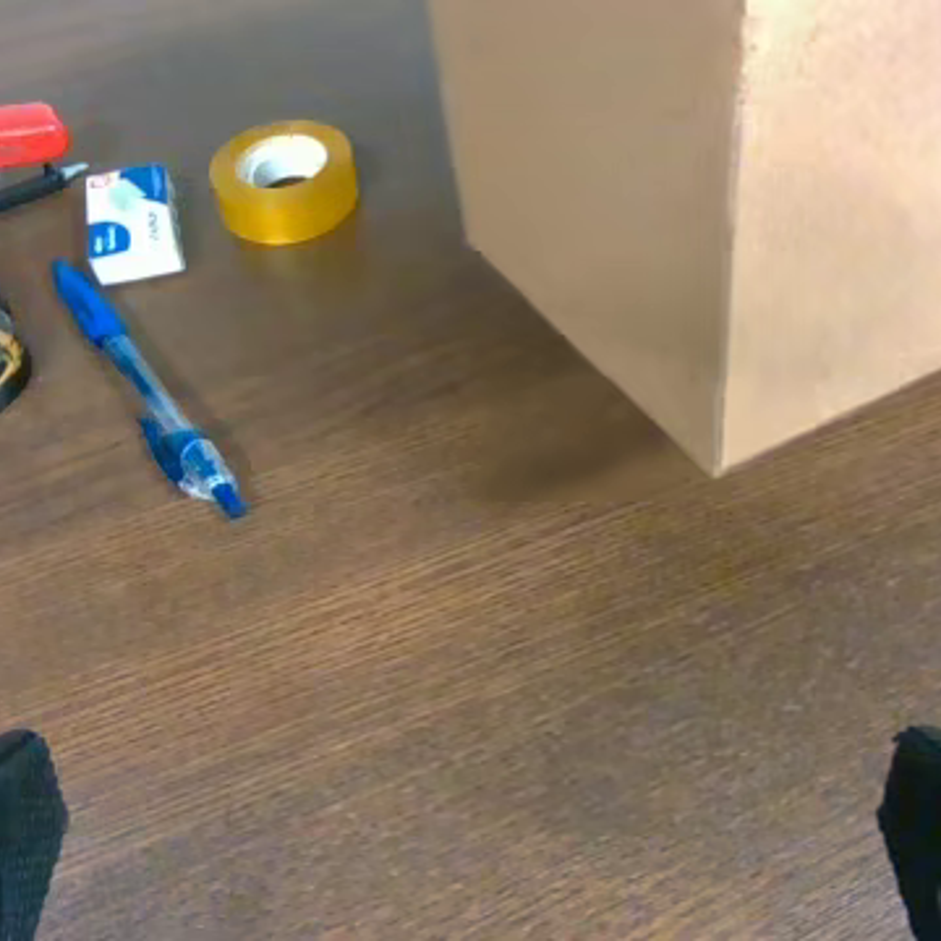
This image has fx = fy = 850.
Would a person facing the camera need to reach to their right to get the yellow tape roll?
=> Yes
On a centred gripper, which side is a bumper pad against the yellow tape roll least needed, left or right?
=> Right
